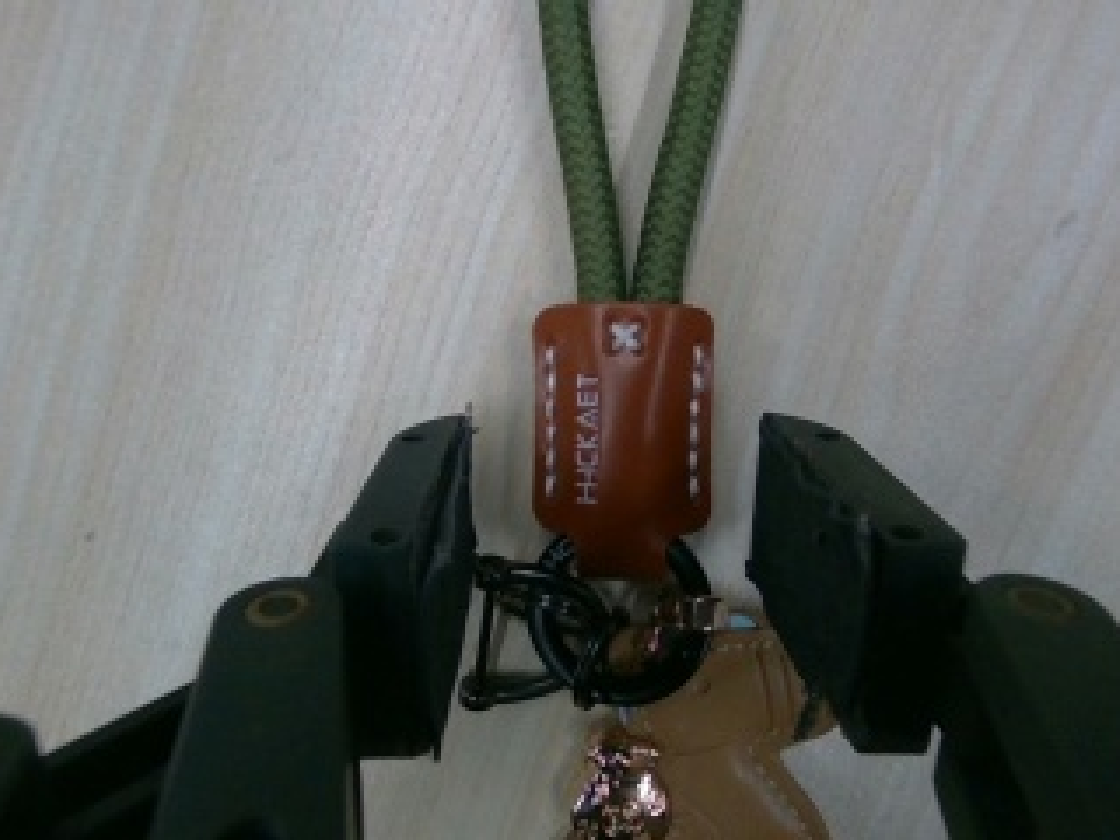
- What gripper opening do I need for the orange leather tag (centimetres)? Tell me briefly.
- I'd say 2.4 cm.
- How long do you think the orange leather tag is (centimetres)? Tell me briefly.
- Around 3.5 cm long.
- How far back from the lens is the orange leather tag (centimetres)? Tell me briefly.
- It's roughly 10.2 cm from the lens.
